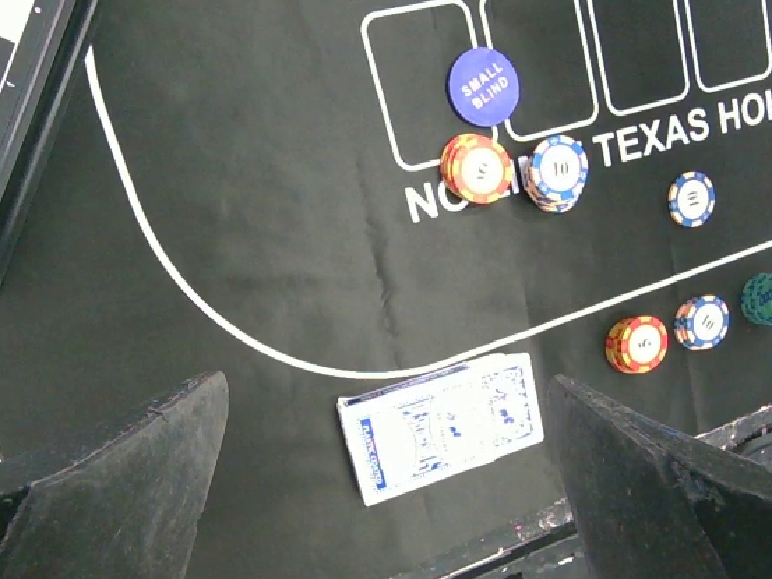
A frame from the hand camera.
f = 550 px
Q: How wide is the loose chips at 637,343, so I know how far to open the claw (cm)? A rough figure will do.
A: 4 cm
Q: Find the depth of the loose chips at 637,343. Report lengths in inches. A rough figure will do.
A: 15 in
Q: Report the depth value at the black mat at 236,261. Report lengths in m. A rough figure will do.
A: 0.32 m
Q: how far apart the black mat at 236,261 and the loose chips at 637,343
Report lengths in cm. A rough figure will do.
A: 28 cm
